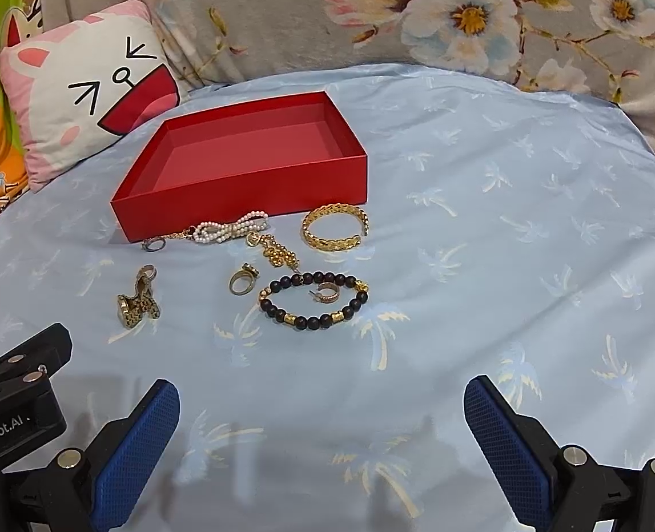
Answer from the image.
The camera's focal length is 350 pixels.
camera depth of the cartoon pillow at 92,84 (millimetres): 477
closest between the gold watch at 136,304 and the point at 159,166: gold watch at 136,304
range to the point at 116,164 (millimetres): 477
